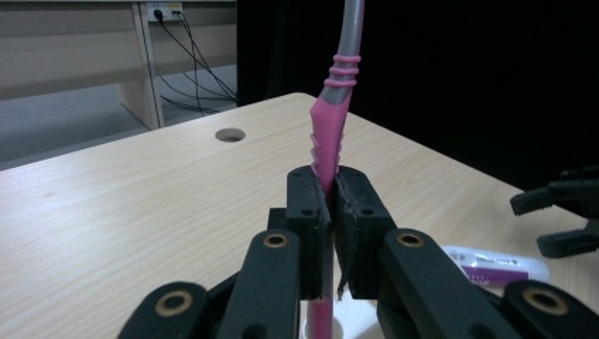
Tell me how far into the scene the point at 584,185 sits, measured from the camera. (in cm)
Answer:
Its depth is about 31.6 centimeters.
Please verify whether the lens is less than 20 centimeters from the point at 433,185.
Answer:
No.
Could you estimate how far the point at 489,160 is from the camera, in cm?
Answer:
The point at 489,160 sits about 80.6 centimeters away.
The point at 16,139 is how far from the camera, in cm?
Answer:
Maybe 153.6 centimeters.
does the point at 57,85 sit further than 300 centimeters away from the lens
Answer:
No.
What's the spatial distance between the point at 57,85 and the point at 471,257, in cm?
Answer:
They're about 158.4 centimeters apart.
